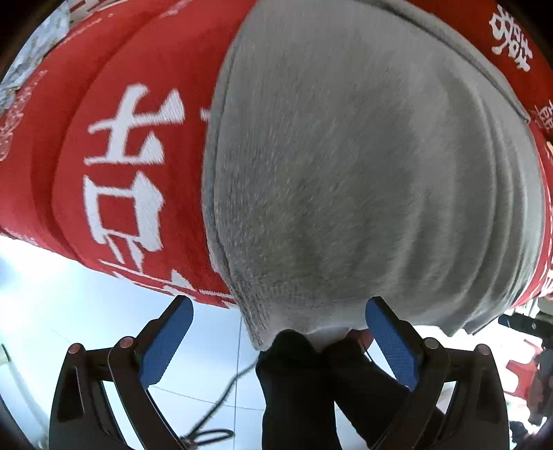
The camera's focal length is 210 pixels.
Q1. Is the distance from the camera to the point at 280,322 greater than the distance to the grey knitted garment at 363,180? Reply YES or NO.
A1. YES.

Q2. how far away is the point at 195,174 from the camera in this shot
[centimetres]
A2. 9.4 centimetres.

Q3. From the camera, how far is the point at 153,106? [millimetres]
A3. 83 millimetres.

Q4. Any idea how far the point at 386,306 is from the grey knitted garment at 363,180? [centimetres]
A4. 6.5 centimetres.

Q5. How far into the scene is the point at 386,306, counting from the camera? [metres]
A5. 0.094 metres.

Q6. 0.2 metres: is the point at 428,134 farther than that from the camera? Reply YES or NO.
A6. NO.

